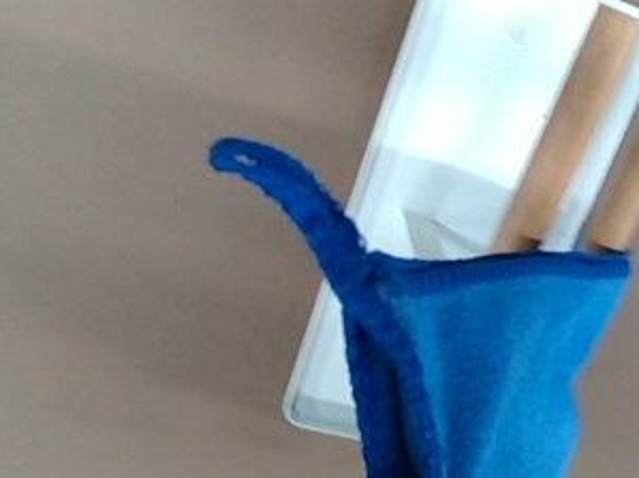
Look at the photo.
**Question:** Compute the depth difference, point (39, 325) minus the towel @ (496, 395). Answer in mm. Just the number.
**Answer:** 228

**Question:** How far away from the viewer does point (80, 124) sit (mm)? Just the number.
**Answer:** 369

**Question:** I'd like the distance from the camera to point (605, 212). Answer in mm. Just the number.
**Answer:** 384

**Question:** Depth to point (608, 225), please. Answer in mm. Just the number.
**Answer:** 386

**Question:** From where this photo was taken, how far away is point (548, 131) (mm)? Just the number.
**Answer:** 243

